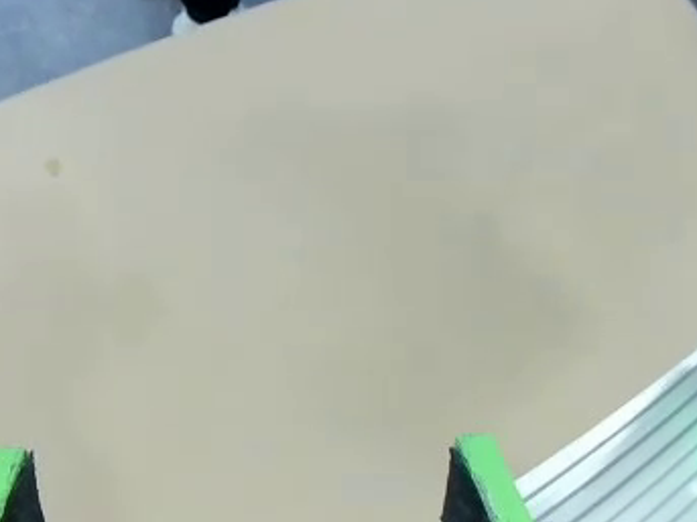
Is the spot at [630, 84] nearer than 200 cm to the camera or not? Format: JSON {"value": true}
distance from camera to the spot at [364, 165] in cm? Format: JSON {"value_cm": 79.1}
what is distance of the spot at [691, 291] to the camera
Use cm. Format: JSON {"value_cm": 83.2}
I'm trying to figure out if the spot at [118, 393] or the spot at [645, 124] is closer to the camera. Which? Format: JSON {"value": "spot at [118, 393]"}
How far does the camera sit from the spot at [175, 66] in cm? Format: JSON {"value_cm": 78.8}
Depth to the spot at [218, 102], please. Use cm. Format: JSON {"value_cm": 78.1}
